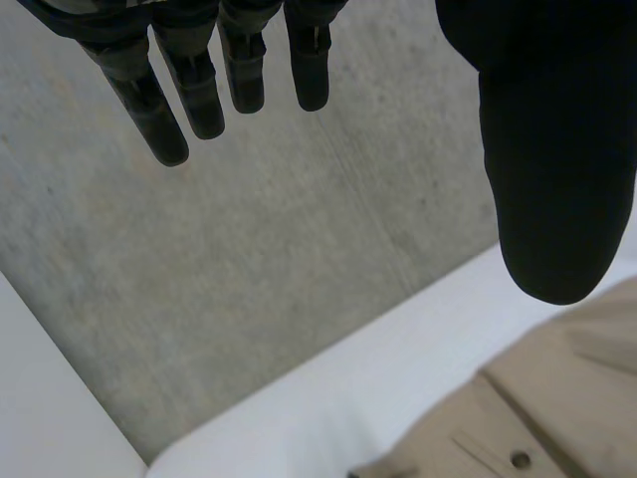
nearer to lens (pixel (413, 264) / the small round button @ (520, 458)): The small round button @ (520, 458).
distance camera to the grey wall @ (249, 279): 27.0 inches.
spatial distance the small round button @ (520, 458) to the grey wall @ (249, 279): 18.8 inches.
